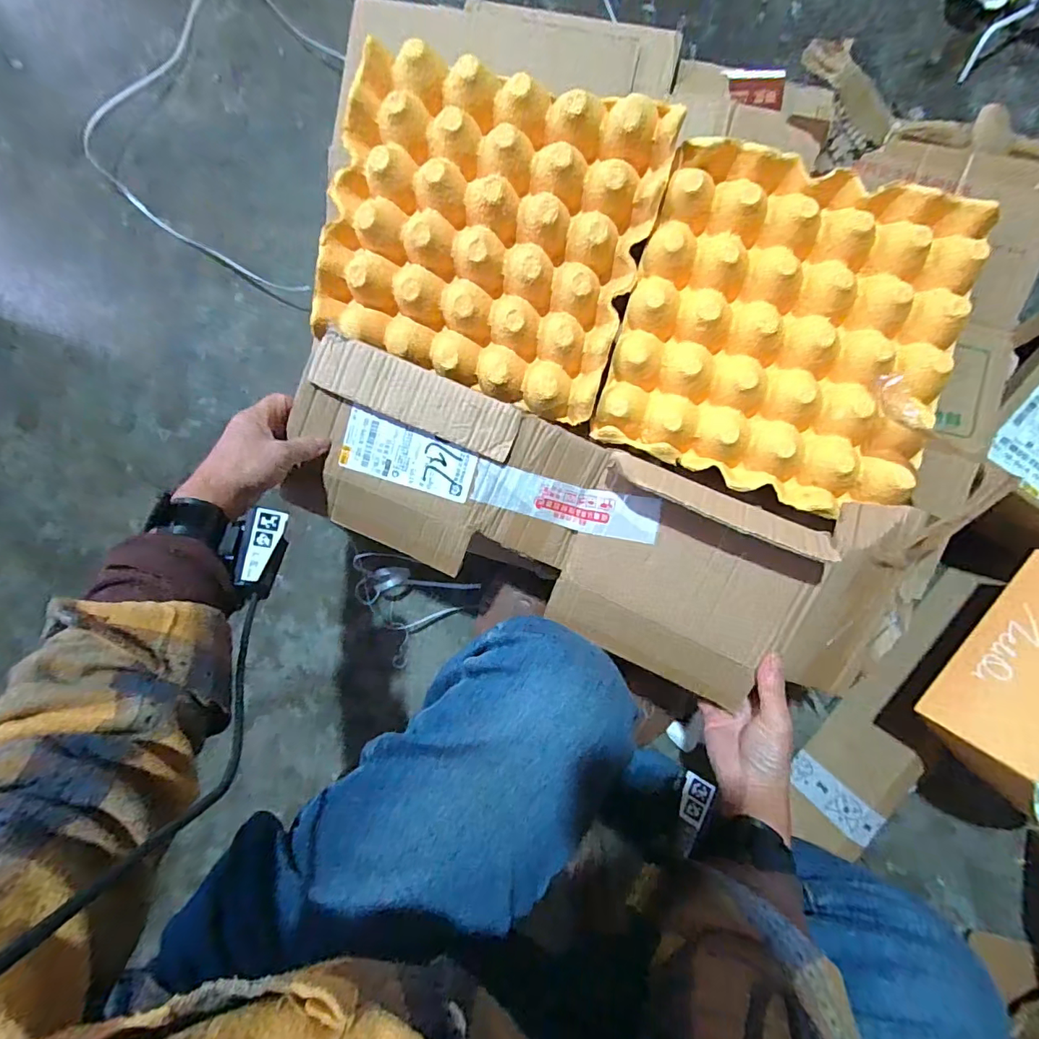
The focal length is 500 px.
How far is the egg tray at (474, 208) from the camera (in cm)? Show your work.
Opposite edges: (525, 74), (440, 376)
Physical span ≈ 29.9 cm
Span in pixels = √((525 − 440)² + (376 − 74)²) = 314 px
Depth = focal length × physical span / span in pixels = 500 × 29.9 / 314 = 47.6 cm
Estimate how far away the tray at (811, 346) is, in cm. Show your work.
Opposite edges: (841, 168), (741, 491)
Physical span ≈ 31.5 cm
Span in pixels = √((841 − 741)² + (491 − 168)²) = 338 px
Depth = focal length × physical span / span in pixels = 500 × 31.5 / 338 = 46.6 cm
